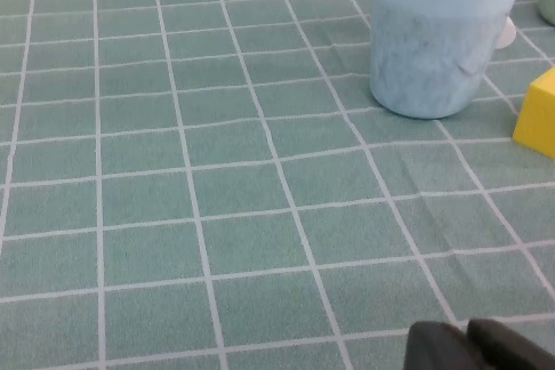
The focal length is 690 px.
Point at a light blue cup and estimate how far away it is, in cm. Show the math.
Position in the image: (443, 23)
Opposite edges: (370, 24), (502, 27)
Span in pixels = √((502 − 370)² + (27 − 24)²) = 132 px
Actual span ≈ 6.7 cm
Depth = focal length × actual span / span in pixels = 690 × 6.7 / 132 = 35.0 cm
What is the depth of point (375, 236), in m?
0.330
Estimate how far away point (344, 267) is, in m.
0.315
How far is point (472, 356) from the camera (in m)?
0.099
